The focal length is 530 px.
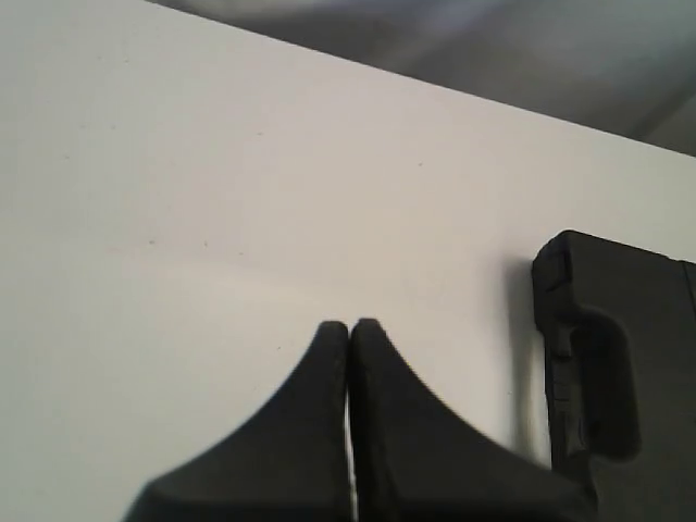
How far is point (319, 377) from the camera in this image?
0.089 metres

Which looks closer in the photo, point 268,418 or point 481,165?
point 268,418

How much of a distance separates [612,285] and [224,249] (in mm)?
324

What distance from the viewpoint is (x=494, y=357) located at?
0.451m

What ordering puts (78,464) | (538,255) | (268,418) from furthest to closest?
1. (538,255)
2. (78,464)
3. (268,418)

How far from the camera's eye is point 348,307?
45.0cm

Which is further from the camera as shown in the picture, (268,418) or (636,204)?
(636,204)

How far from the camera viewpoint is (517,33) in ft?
2.522

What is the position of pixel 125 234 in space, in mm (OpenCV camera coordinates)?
(-184, -2, 449)

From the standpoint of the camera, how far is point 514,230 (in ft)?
1.759

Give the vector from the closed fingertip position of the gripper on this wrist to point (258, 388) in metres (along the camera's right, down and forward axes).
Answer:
(-0.067, 0.081, 0.279)

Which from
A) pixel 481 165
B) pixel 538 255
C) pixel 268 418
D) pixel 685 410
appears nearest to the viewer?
pixel 268 418

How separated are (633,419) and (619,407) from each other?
13 millimetres

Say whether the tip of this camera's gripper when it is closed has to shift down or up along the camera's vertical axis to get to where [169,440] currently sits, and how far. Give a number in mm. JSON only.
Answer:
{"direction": "down", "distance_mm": 107}

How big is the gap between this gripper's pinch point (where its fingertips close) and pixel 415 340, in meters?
0.335

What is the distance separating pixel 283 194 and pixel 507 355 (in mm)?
246

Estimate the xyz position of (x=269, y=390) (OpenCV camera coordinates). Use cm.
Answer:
(-5.7, 11.5, 39.9)

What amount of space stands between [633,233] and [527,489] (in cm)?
58.4

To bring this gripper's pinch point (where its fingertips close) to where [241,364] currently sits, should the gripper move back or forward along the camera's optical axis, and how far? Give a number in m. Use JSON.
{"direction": "forward", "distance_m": 0.286}

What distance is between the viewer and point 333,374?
0.090 metres

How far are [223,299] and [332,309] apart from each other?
8.9 cm

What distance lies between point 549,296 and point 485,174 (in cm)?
17.2

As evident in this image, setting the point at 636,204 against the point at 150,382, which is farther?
the point at 636,204

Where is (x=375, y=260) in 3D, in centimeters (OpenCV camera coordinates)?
(2.7, 2.1, 48.2)

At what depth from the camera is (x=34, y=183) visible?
0.459 m

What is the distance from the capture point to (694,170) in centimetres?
64.7

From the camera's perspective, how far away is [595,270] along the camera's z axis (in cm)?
45.0
